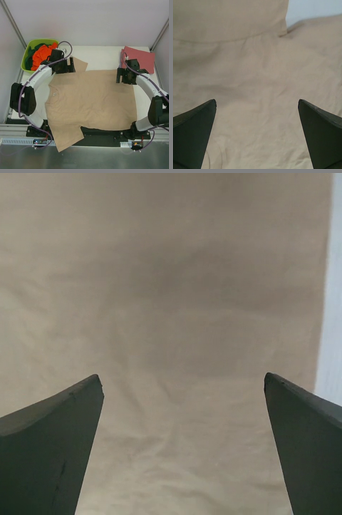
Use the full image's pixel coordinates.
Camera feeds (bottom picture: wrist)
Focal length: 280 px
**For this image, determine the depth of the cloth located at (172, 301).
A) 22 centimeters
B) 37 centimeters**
A)

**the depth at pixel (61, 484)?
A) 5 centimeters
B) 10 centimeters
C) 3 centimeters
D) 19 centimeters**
B)

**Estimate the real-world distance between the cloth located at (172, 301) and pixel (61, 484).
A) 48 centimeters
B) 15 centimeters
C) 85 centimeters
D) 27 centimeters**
B)

